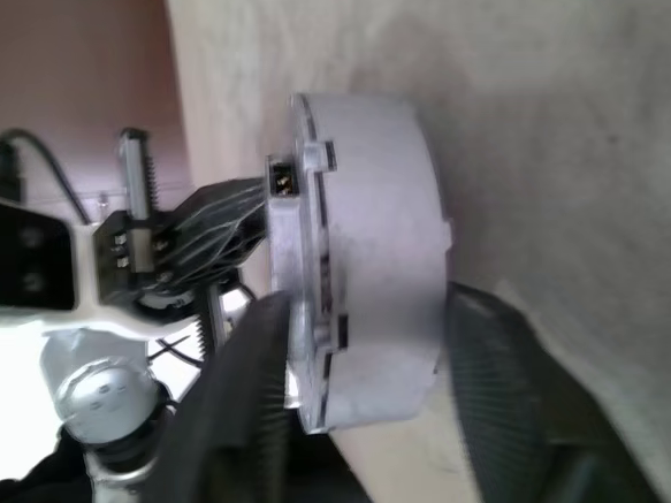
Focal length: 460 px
How far off is the point at (x=8, y=299) from whoever took this picture?
Answer:
The point at (x=8, y=299) sits about 6.5 in away.
What is the distance between the camera and the point at (x=226, y=6)?
Answer:
Estimated at 13.0 in.
Give me the depth of the point at (x=150, y=314).
Answer:
Roughly 8.3 in from the viewpoint.
